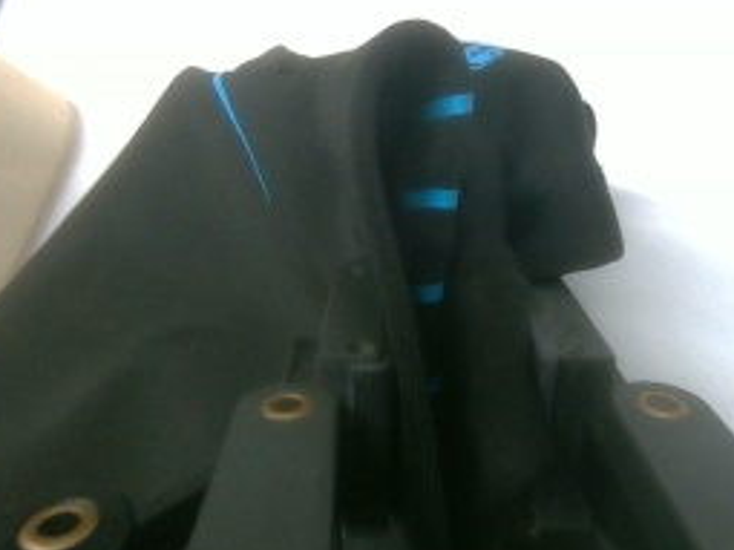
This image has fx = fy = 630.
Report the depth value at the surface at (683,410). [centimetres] 6.9 cm
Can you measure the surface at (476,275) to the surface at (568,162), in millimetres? 26 mm
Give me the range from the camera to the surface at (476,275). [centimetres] 9.0 cm
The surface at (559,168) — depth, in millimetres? 99 mm
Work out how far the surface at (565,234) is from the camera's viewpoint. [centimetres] 10.0 cm
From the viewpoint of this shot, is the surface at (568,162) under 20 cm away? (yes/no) yes
